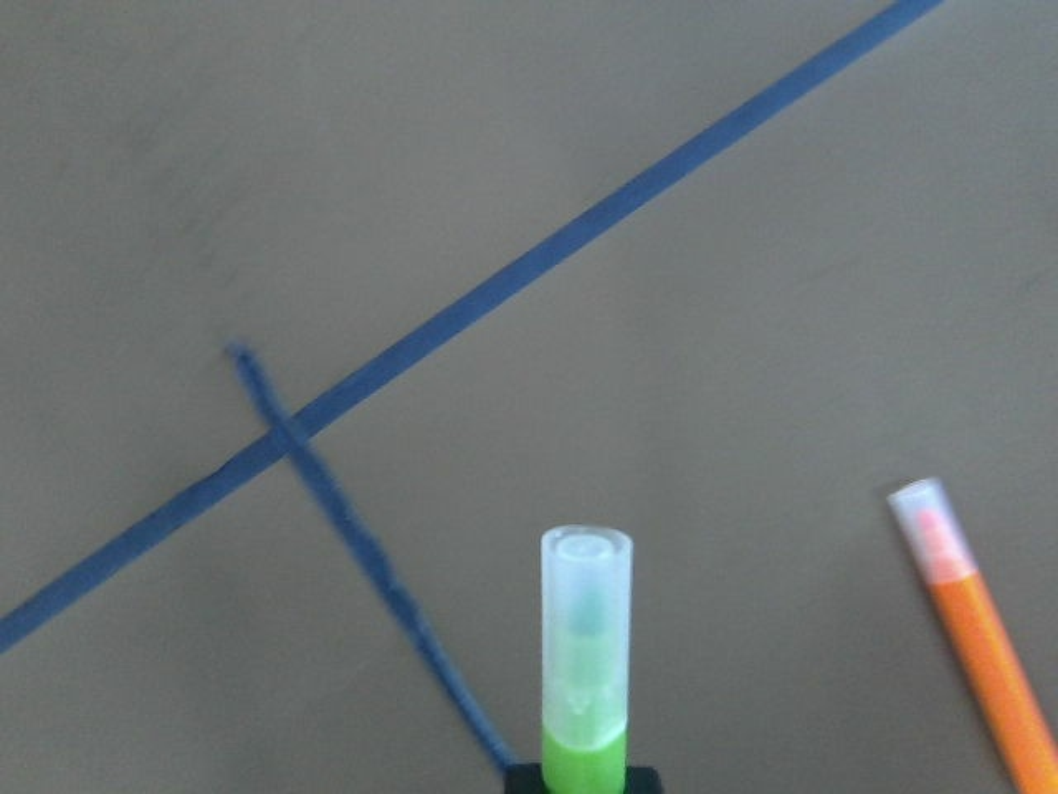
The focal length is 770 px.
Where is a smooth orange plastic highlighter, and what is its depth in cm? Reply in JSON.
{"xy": [964, 602], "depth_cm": 27.0}
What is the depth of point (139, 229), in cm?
25.0
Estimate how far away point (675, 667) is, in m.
0.26
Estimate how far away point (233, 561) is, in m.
0.25
